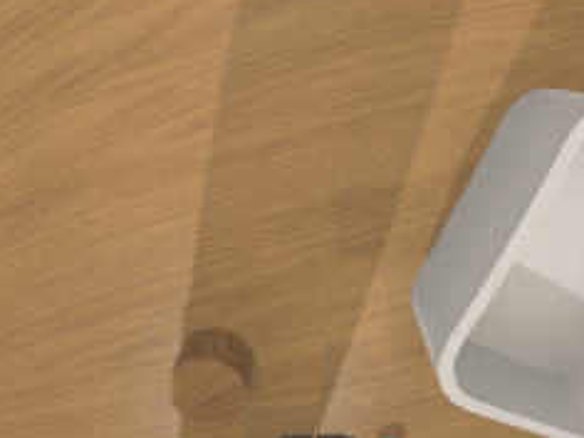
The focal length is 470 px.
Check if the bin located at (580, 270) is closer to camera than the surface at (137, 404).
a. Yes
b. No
a
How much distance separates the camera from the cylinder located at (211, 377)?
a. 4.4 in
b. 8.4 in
b
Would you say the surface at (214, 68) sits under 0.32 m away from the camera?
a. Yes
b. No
a
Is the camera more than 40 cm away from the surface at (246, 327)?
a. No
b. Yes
a
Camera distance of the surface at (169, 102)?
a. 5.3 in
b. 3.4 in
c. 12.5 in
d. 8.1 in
d
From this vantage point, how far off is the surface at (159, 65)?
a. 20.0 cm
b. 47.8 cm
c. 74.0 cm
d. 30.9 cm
a
